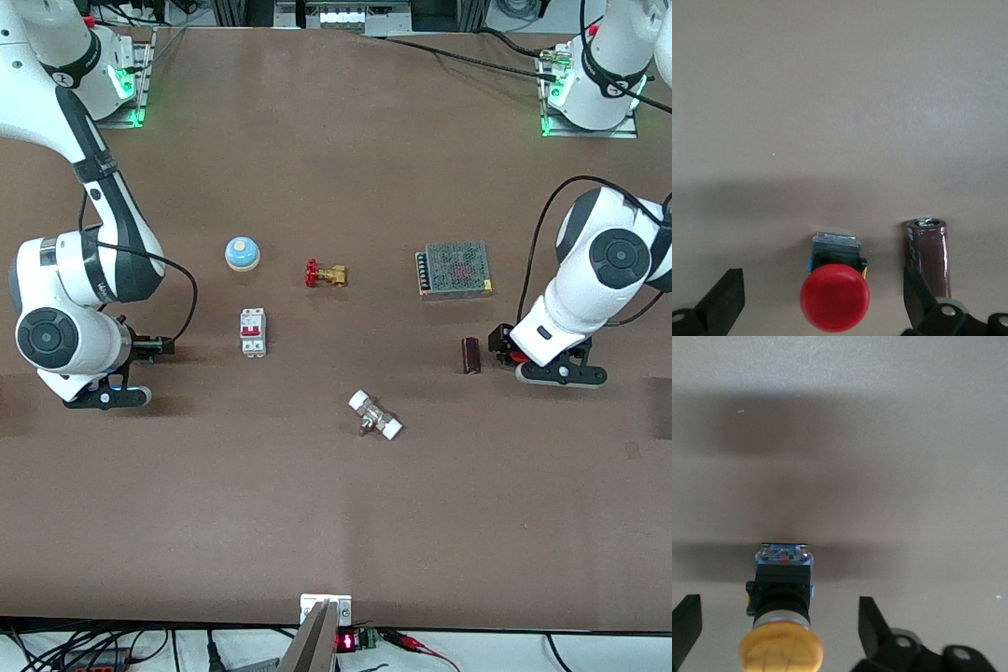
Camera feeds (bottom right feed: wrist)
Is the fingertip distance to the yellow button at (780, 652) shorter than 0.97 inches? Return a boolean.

False

